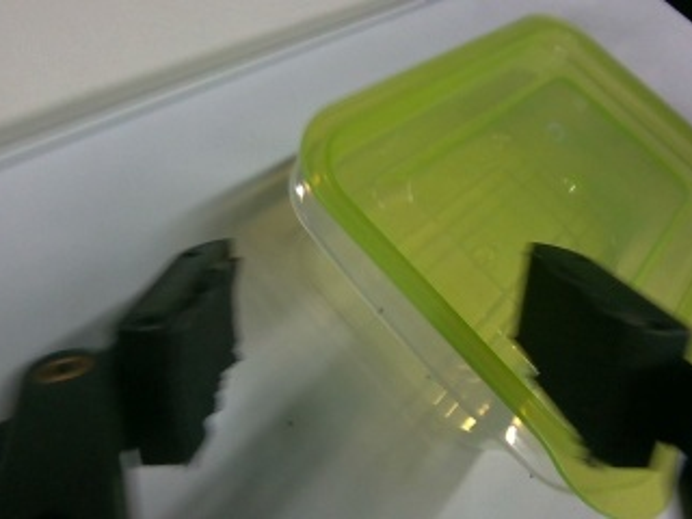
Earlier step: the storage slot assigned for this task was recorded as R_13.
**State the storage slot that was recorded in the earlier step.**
The recorded storage slot was R_13.

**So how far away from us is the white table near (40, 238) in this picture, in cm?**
12.4 centimetres

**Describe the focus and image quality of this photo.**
The photo is somewhat blurry and soft, with little fine detail.

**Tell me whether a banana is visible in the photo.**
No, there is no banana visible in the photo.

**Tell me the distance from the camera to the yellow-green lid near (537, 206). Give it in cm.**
19.6 centimetres

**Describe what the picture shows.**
A clear plastic container with a translucent yellow-green lid sits on a white surface, with dark gripper fingers reaching in from the lower part of the view.

